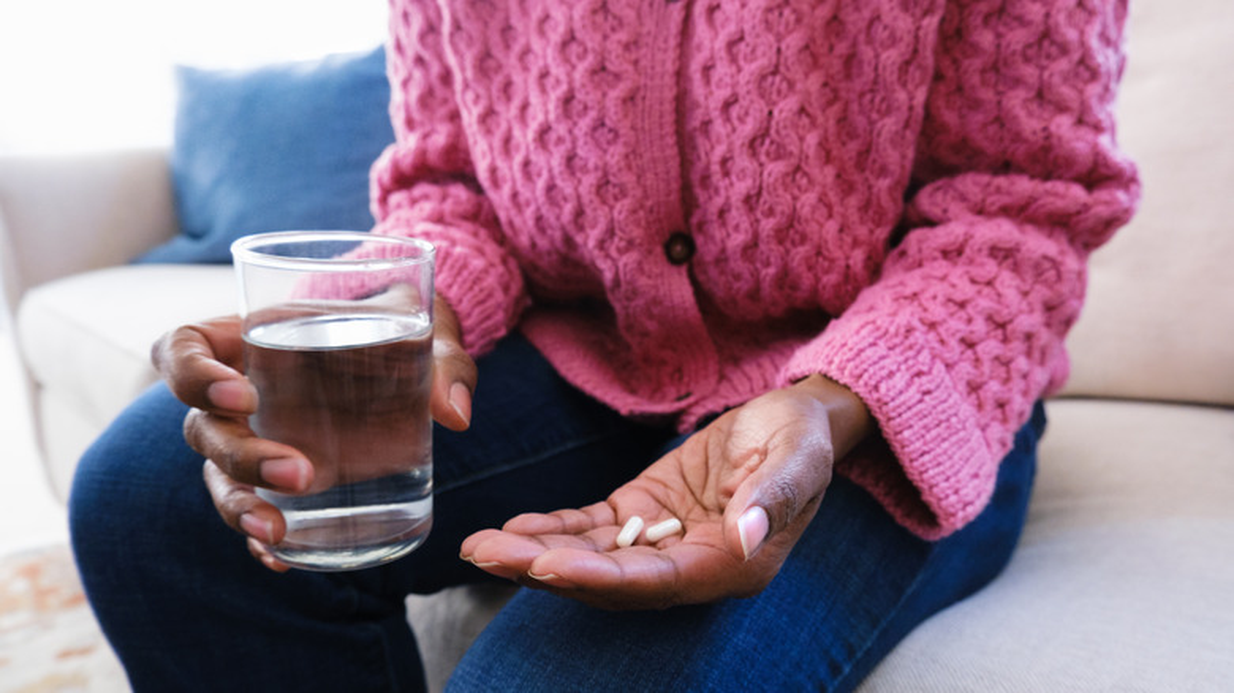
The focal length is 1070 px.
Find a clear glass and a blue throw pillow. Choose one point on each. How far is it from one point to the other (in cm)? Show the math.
Clear glass: pixel (342, 386), depth ≈ 40.0 cm
Blue throw pillow: pixel (274, 149), depth ≈ 117.1 cm
Gap in the image plane ≈ 35.8 cm
Depth gap = 117.1 − 40.0 = 77.1 cm
Straight-line distance = √(gap in the image plane² + depth gap²) = √(35.8² + 77.1²) = 85.0 cm
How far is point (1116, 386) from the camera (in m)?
0.815
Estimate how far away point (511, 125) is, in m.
0.602
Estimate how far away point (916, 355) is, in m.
0.496
